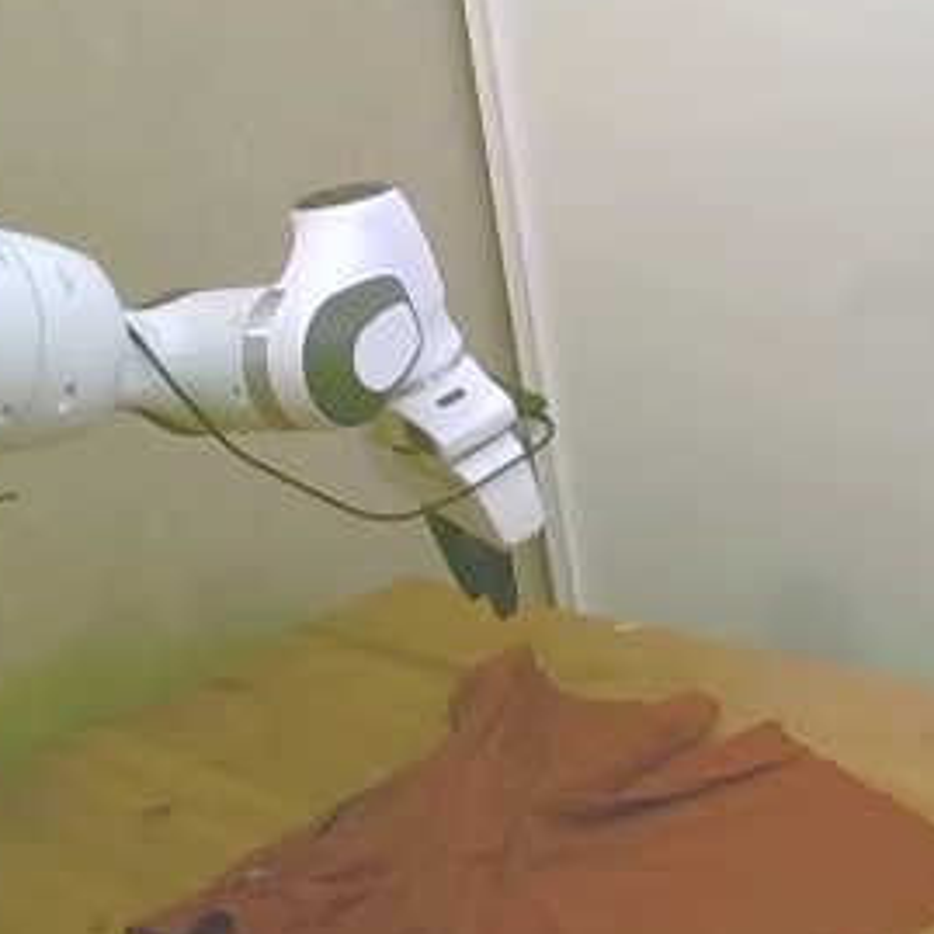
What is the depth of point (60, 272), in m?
0.631
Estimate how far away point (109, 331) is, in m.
0.648
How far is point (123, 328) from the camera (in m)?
0.658
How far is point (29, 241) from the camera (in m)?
0.633
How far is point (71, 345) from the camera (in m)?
0.624
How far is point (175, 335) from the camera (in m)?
0.862
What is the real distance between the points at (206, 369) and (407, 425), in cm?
14.1
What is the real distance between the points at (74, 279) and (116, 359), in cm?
4.3
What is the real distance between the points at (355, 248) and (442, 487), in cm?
20.0
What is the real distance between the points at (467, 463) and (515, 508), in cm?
4.7
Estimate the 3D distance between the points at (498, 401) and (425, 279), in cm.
9.6
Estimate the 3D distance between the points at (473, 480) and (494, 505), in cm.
2.3
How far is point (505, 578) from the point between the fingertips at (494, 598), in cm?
4.2
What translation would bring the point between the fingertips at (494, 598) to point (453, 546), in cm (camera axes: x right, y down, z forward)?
-3.1, -4.3, -1.7
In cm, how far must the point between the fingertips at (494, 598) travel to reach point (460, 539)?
5.7
